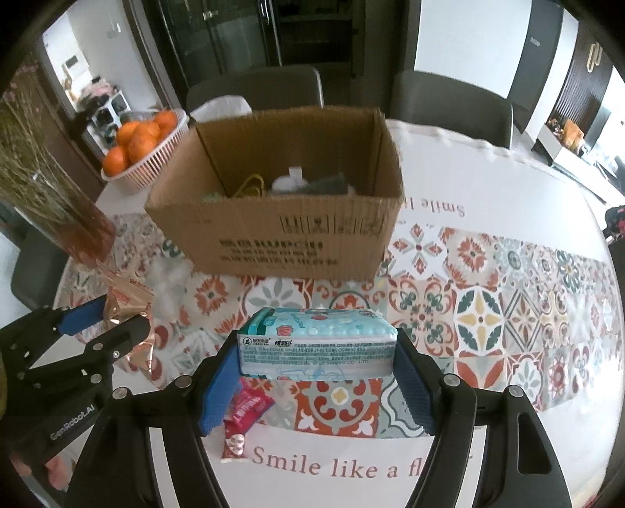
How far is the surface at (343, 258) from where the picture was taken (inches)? Approximately 9.6 inches.
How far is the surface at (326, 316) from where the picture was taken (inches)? Approximately 4.7 inches.
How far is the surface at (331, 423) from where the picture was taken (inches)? Approximately 9.2 inches.
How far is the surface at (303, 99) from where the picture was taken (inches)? Approximately 18.0 inches.
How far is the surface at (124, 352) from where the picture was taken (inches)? Approximately 4.2 inches.
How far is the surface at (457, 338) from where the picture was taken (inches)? Approximately 10.3 inches.
